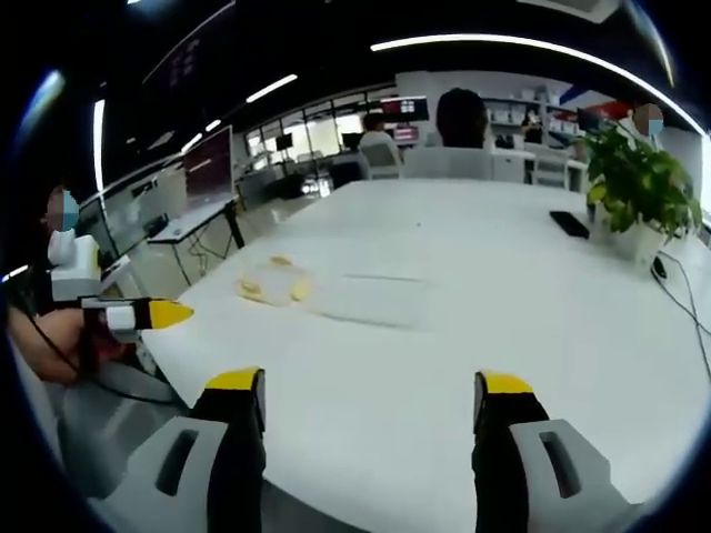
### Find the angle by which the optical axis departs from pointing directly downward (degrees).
60

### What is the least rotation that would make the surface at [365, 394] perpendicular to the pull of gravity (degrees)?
0

